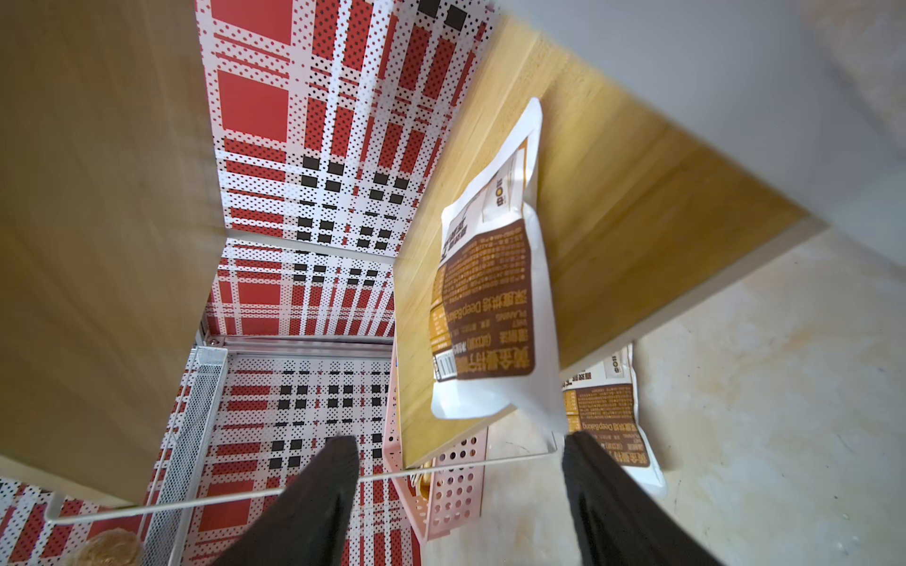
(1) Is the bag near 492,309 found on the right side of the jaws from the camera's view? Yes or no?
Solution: Yes
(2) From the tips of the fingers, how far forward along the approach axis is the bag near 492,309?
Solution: 0.042 meters
